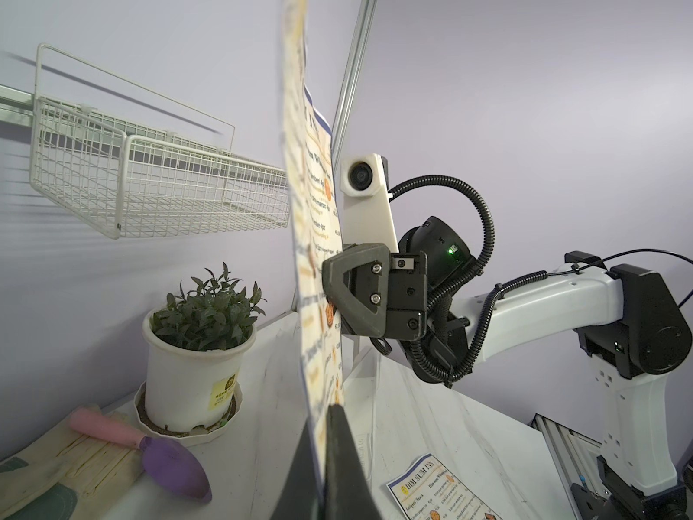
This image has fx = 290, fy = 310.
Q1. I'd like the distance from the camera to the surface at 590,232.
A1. 70.4 cm

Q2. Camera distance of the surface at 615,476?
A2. 45.4 cm

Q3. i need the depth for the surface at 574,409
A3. 76.3 cm

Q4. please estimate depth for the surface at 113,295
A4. 41.3 cm

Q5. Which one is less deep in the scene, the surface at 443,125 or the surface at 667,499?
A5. the surface at 667,499

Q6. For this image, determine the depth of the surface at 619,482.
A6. 44.8 cm

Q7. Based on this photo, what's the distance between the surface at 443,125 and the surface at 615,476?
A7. 72.5 cm

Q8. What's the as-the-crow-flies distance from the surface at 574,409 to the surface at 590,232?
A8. 41.0 cm

